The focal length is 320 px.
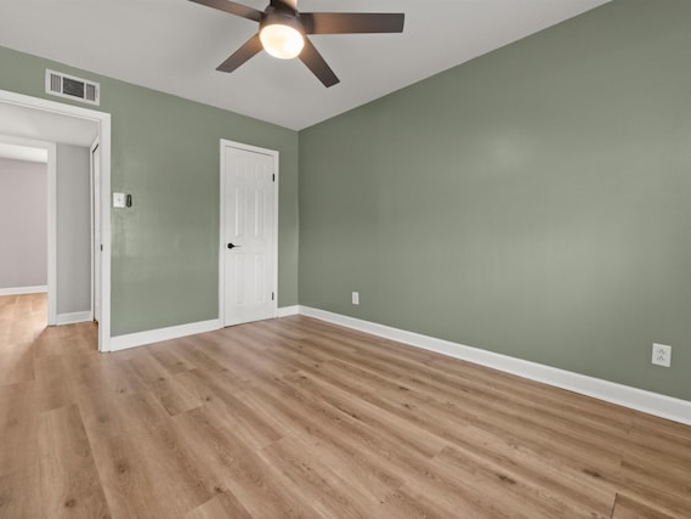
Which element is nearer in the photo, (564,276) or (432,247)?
(564,276)

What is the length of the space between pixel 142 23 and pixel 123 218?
172 centimetres

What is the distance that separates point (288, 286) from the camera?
4.60 metres

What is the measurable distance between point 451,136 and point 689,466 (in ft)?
8.61

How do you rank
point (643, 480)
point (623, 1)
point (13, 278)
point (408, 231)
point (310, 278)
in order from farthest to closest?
point (13, 278) → point (310, 278) → point (408, 231) → point (623, 1) → point (643, 480)

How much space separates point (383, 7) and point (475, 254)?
1966 mm

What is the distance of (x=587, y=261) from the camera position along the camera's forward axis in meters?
2.20

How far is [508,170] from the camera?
101 inches

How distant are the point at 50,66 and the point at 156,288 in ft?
6.94

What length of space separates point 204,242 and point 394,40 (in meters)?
2.81

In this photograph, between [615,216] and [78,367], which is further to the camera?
[78,367]

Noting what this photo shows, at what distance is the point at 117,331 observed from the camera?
3.16m

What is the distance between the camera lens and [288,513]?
1.26 m

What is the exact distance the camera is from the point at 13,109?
314cm

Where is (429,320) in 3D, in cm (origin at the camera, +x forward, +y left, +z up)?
(314, -82, -60)

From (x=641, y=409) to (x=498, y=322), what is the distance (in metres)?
0.98

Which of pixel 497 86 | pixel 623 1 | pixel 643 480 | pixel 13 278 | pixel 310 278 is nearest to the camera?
pixel 643 480

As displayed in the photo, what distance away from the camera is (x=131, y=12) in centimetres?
223

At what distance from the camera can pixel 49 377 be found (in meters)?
2.52

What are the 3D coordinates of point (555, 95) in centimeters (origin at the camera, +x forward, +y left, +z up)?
(231, -153, 119)

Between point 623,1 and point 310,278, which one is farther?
point 310,278

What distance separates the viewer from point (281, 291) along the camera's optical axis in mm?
4516

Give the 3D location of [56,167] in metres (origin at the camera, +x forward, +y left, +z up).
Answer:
(4.19, 3.68, 1.17)
